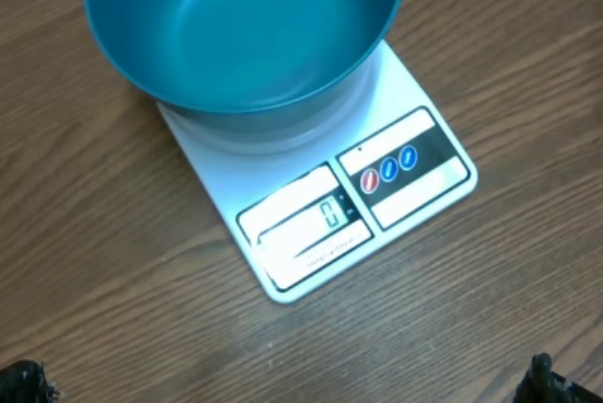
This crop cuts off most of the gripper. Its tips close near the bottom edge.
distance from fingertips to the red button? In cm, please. 22.5 cm
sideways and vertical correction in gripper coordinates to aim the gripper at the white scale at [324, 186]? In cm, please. Right 2.3 cm / down 4.5 cm
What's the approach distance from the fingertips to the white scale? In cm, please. 21.2 cm
